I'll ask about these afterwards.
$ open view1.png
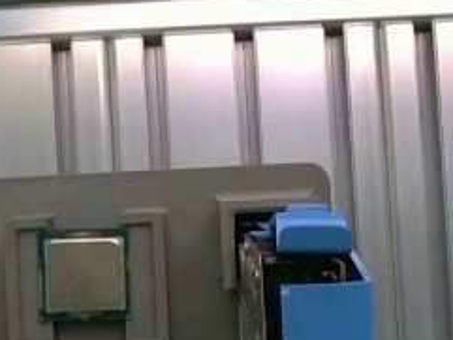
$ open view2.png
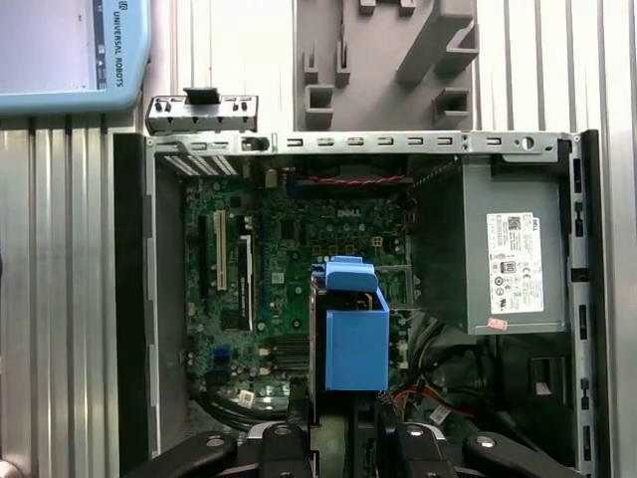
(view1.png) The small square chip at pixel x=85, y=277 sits 29.8cm from the camera.
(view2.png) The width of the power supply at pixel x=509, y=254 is 13.6cm.
